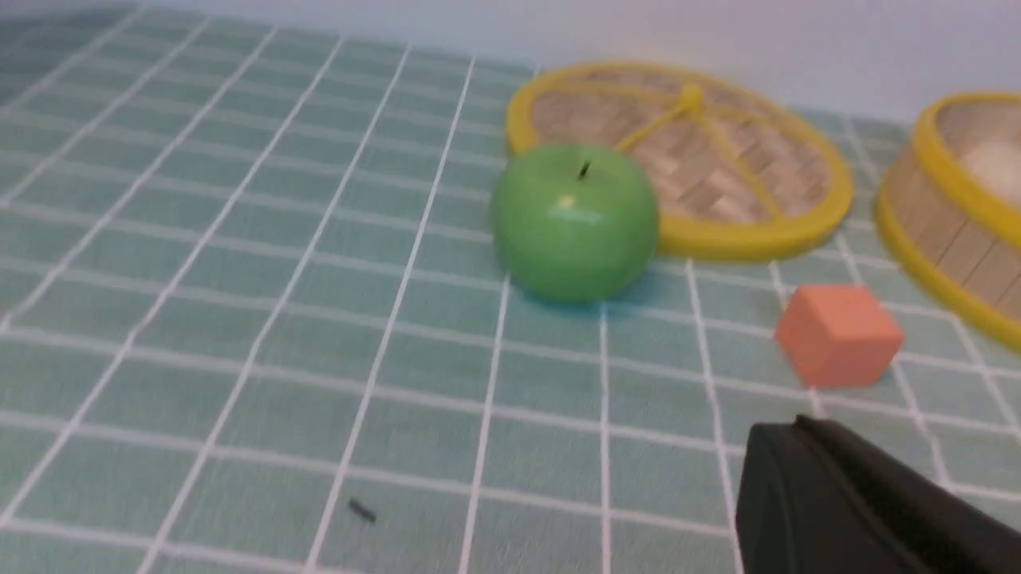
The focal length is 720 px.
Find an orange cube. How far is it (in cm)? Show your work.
Pixel: (838, 335)
Edges: (840, 285), (840, 387)
Apparent size = 387 - 285 = 102 px
Actual size ~ 4.7 cm
Depth = focal length * actual size / apparent size = 720 * 4.7 / 102 = 33.2 cm
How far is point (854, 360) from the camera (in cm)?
31.9
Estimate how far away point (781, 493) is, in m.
0.09
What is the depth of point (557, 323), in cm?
33.2
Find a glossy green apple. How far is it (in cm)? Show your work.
Pixel: (575, 219)
Edges: (490, 224), (659, 224)
Apparent size = 659 - 490 = 169 px
Actual size ~ 7.4 cm
Depth = focal length * actual size / apparent size = 720 * 7.4 / 169 = 31.5 cm
